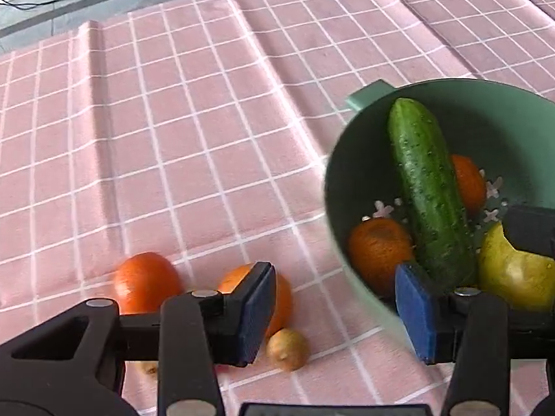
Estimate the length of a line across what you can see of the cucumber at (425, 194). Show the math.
Actual span: about 3.3 cm
Endpoints: (404, 199), (457, 187)
Span in pixels = sqrt((457 - 404)^2 + (199 - 187)^2) = 54 px
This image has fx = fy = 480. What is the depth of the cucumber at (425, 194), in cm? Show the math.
Depth = focal length * actual span / span in pixels = 480 * 3.3 / 54 = 29.3 cm
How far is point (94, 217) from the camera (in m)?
0.328
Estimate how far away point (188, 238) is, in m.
0.321
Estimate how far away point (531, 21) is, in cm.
53.0
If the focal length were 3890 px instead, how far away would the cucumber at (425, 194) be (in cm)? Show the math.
Depth = focal length * actual span / span in pixels = 3890 * 3.3 / 54 = 237.7 cm
